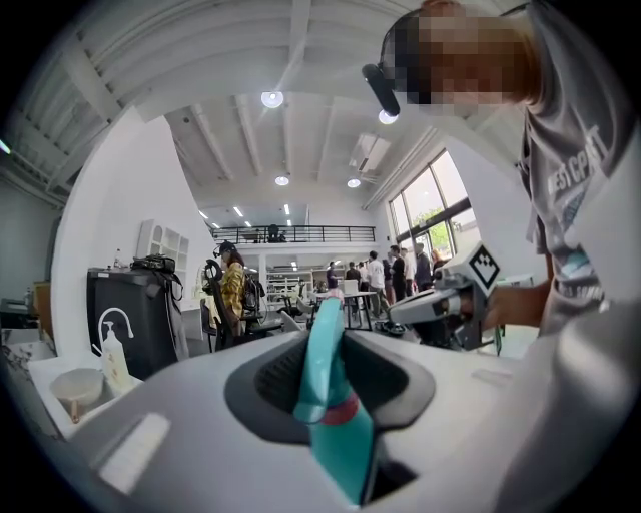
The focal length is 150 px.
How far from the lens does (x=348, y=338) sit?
92mm

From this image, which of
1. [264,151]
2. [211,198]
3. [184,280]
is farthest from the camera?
[211,198]

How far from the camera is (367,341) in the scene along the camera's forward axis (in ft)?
0.264

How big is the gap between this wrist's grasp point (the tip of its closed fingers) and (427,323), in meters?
0.184

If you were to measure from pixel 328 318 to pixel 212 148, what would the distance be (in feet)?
24.025

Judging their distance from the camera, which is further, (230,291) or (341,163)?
(341,163)

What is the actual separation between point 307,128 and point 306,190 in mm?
2896

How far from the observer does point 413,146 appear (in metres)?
3.646

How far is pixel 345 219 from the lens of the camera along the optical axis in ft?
23.748

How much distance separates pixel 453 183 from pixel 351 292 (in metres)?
4.272

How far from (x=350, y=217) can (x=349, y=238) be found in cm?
107.3

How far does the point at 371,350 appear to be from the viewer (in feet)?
0.235

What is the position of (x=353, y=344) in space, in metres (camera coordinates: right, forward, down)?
(0.019, 0.086, 0.056)

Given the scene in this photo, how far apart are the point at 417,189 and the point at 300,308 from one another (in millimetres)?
5623

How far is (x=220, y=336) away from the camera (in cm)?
96.8

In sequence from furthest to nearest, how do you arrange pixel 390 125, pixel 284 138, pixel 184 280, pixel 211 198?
pixel 211 198 > pixel 284 138 > pixel 390 125 > pixel 184 280

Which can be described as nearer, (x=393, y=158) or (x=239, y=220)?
(x=393, y=158)

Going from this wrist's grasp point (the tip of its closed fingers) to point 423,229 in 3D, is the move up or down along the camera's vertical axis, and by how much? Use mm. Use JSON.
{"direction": "up", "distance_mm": 925}

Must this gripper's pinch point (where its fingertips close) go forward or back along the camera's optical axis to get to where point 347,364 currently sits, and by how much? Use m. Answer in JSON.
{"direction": "back", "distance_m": 0.019}

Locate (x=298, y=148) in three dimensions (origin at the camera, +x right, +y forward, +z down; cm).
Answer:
(-97.8, 529.8, -427.0)

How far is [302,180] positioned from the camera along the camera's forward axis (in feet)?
22.898

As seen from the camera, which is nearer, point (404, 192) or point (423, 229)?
point (423, 229)

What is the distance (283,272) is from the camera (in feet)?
21.307

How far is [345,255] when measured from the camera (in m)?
7.012

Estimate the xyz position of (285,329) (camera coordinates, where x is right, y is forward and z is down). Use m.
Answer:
(-0.277, 1.037, 0.553)

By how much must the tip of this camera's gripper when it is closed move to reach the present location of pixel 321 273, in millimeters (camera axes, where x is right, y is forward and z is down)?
(-111, 6623, 766)

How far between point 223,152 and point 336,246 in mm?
6442
